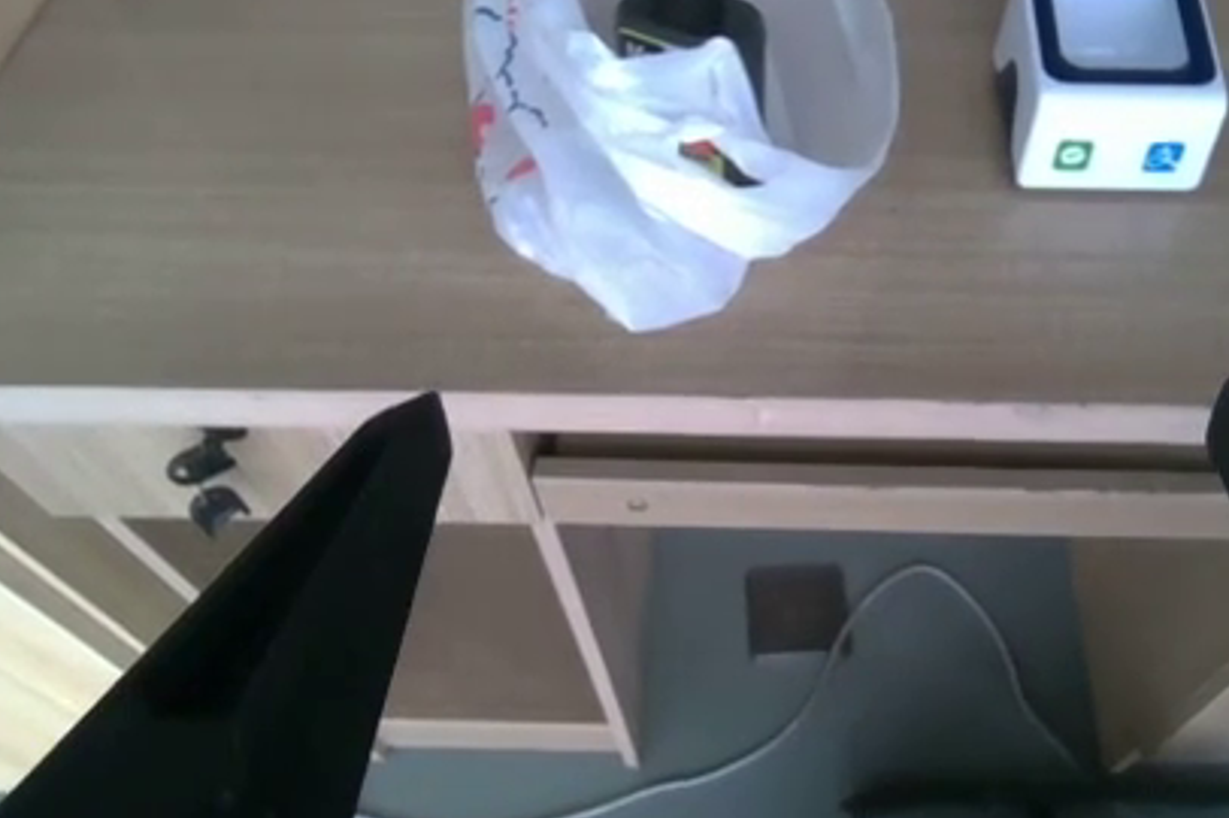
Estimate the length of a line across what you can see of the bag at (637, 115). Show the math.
Real size ≈ 20.9 cm
Edge pixels: (473, 115), (897, 115)
Size in the image = 897 − 473 = 424 px
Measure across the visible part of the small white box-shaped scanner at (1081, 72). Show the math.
Real size ≈ 10.4 cm
Edge pixels: (997, 72), (1221, 72)
Size in the image = 1221 − 997 = 224 px
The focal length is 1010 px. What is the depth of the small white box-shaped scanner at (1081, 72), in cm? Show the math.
Depth = focal length × real size ÷ size in the image = 1010 × 10.4 ÷ 224 = 46.9 cm
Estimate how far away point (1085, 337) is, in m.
0.46
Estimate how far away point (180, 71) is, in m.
0.57
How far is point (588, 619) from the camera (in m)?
0.72
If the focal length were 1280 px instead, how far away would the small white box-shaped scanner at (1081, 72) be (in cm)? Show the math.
Depth = focal length × real size ÷ size in the image = 1280 × 10.4 ÷ 224 = 59.4 cm
